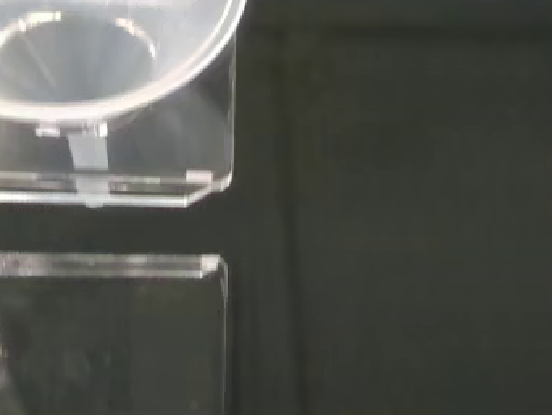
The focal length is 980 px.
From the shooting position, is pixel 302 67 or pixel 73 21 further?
pixel 302 67

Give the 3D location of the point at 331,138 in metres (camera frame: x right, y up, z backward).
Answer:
(0.028, 0.036, -0.503)

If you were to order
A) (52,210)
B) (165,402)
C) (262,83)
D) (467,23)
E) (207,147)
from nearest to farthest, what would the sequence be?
(207,147) → (165,402) → (52,210) → (262,83) → (467,23)

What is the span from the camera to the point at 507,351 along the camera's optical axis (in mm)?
440

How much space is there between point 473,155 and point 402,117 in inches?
1.68

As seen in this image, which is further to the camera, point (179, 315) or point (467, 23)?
point (467, 23)

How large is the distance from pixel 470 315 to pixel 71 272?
18.1 cm

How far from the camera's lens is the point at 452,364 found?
0.434 m

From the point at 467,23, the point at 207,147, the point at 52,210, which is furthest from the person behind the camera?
the point at 467,23

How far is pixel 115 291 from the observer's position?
17.45 inches

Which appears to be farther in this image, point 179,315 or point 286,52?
point 286,52

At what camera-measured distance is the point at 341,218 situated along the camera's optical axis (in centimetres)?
47.5

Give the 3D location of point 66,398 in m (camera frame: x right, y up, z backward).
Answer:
(-0.085, -0.078, -0.414)

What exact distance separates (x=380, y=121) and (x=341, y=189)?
0.050m

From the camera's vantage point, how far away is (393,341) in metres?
0.439

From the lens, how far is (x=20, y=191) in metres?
0.256

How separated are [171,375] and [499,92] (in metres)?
0.238

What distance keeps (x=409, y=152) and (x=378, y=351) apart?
0.115m

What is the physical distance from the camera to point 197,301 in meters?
0.443

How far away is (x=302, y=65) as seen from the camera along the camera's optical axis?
53.0cm

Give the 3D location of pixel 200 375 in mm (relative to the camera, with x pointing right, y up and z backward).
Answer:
(-32, -72, -423)

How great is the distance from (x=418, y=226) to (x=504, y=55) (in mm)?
131

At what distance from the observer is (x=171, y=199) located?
25.8 cm
